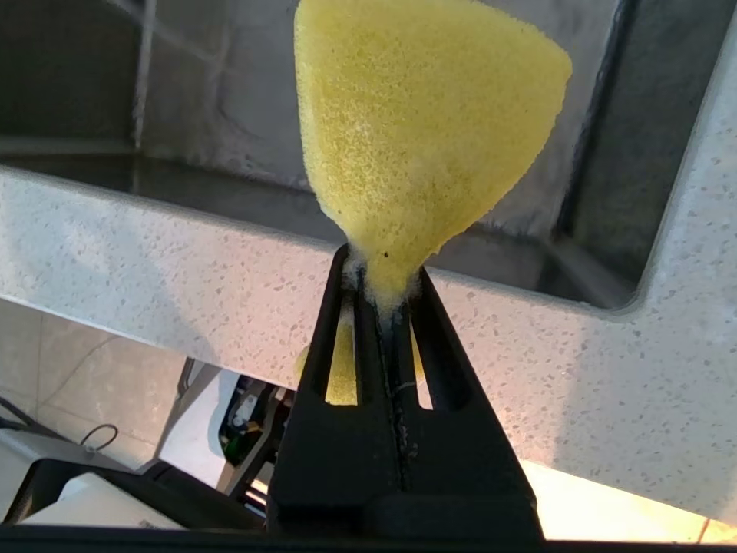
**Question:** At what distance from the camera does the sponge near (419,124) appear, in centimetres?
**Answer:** Roughly 9.6 centimetres.

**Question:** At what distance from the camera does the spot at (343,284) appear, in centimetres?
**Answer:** Roughly 10.8 centimetres.

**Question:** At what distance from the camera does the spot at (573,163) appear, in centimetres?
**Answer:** Roughly 47.2 centimetres.

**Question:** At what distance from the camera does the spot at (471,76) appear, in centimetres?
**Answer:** Roughly 9.7 centimetres.

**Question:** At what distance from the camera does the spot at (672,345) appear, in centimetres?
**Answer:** Roughly 29.1 centimetres.

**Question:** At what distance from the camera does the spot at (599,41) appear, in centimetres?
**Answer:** Roughly 45.2 centimetres.

